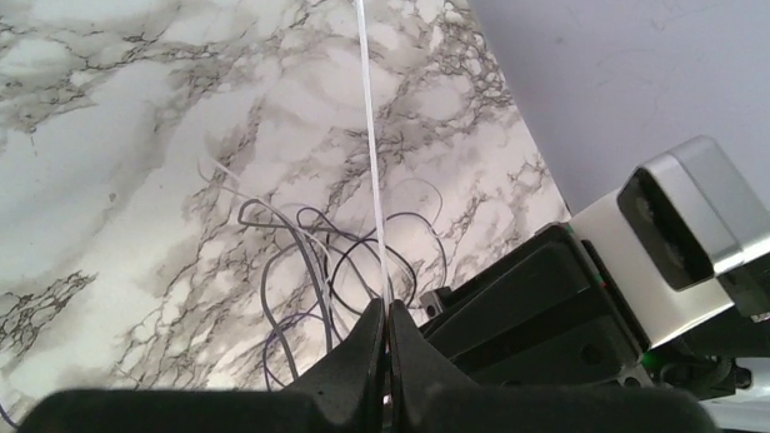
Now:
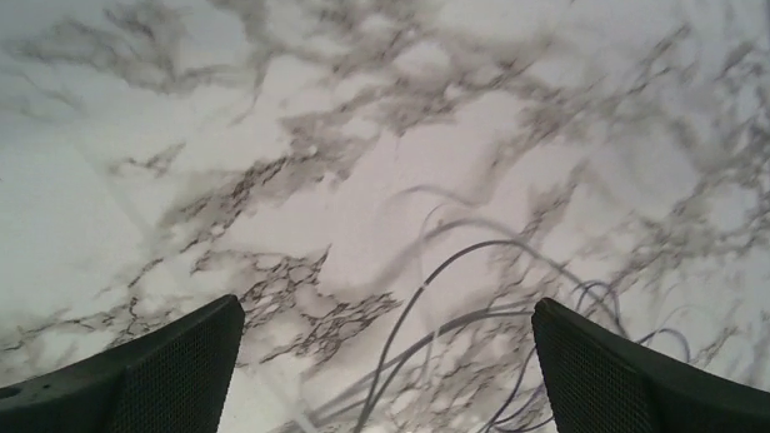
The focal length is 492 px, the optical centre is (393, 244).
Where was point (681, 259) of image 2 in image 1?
[404, 154]
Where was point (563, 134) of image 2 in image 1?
[227, 82]
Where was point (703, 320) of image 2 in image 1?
[446, 199]
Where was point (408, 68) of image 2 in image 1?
[15, 69]
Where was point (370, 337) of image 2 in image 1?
[72, 314]
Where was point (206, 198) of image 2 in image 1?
out of view
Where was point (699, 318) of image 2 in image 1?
[441, 198]
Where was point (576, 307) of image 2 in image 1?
[300, 225]
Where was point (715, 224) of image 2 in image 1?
[430, 115]
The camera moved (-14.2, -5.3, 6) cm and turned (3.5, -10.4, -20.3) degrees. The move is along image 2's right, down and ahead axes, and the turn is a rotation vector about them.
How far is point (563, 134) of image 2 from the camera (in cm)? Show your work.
Same point in image 1: (227, 82)
Lens distortion: small
With the camera's turn undone = (227, 82) rotated by (-3.5, 10.4, 20.3) degrees = (379, 89)
Disparity in x = 379 − 563 = -184 px
Pixels from centre = 379 − 393 = -14 px
Depth = (focal length × move right − pixels from centre × move ahead) / disparity = (492 × (-14.2) − (-14) × 6) / (-184) = (-6986.4 − (-84)) / (-184) = -6902.4 / (-184) = 37.5 cm
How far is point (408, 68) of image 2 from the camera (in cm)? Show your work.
Same point in image 1: (15, 69)
Lens distortion: small
With the camera's turn undone = (15, 69) rotated by (-3.5, 10.4, 20.3) degrees = (212, 26)
Disparity in x = 212 − 408 = -196 px
Pixels from centre = 212 − 393 = -181 px
Depth = (focal length × move right − pixels from centre × move ahead) / disparity = (492 × (-14.2) − (-181) × 6) / (-196) = (-6986.4 − (-1086)) / (-196) = -5900.4 / (-196) = 30.1 cm
